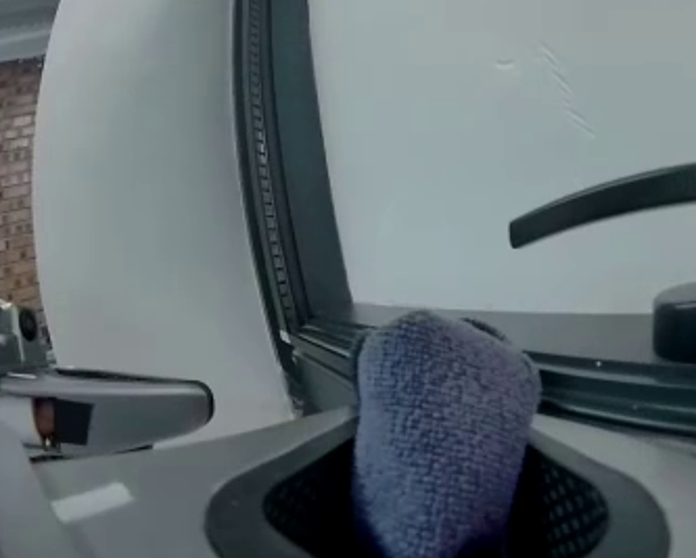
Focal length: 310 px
The straight-line distance between the blue cloth at (x=442, y=400) and the spot at pixel (x=638, y=270) is thirteen centimetres.
For the blue cloth at (x=442, y=400) versus the spot at pixel (x=318, y=247), closer to the camera is the blue cloth at (x=442, y=400).
The spot at pixel (x=274, y=17) appears at a camera distance of thirty-six centimetres.
Seen from the camera, the spot at pixel (x=642, y=53) lies at a depth of eight centimetres.
The nearer to the camera, of the spot at pixel (x=617, y=9) and the spot at pixel (x=310, y=178), is the spot at pixel (x=617, y=9).
The vector from the spot at pixel (x=617, y=9) to the spot at pixel (x=310, y=178) has a length of thirty-four centimetres.
